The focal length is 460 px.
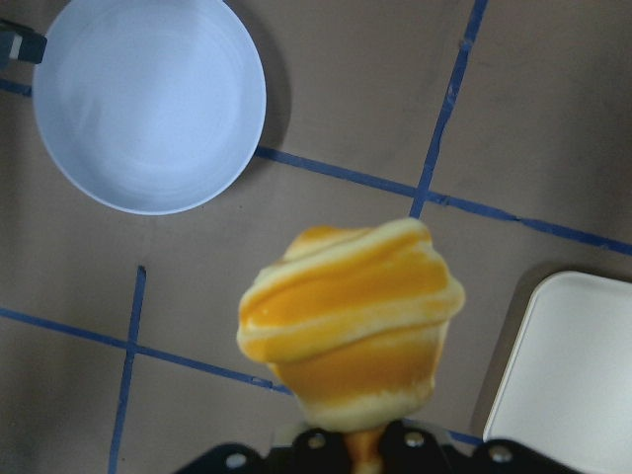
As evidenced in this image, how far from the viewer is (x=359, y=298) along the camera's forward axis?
108 mm

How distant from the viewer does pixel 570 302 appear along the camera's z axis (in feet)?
1.44

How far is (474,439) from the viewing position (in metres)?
0.49

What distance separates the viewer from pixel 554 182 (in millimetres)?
412

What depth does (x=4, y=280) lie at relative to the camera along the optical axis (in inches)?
19.20

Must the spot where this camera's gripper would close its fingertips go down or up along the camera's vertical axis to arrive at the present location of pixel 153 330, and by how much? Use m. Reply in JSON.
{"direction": "down", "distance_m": 0.041}

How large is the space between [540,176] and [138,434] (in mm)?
506

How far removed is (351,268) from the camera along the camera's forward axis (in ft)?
0.36

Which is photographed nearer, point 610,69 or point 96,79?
point 610,69

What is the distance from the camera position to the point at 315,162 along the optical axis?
0.43 m

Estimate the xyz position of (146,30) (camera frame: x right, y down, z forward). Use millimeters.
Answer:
(-151, -183, 405)

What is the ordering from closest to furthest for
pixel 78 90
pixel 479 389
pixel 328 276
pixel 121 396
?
pixel 328 276, pixel 78 90, pixel 479 389, pixel 121 396

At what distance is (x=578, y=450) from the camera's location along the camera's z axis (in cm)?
48.0

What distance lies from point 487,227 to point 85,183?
0.37 meters

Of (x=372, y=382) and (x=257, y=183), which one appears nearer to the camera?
(x=372, y=382)

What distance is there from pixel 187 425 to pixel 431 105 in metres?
0.42

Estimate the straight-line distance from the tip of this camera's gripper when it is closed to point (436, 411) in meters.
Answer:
0.36

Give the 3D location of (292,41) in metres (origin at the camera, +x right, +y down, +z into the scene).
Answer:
(-0.022, -0.170, 0.401)

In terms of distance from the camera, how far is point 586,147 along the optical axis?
0.40m

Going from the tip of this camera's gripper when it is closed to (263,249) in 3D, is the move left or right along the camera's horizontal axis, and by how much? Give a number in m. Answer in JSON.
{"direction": "left", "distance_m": 0.066}

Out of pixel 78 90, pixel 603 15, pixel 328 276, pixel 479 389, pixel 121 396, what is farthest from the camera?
pixel 121 396

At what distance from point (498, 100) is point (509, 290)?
179 mm

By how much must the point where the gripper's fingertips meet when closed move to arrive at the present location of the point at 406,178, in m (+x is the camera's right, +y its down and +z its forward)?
(0.069, -0.112, 0.263)

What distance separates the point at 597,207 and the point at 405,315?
15.18 inches

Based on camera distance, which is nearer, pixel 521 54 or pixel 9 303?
pixel 521 54

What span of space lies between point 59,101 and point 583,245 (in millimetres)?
497

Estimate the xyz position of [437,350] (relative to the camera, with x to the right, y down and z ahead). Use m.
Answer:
(0.032, 0.030, 0.122)
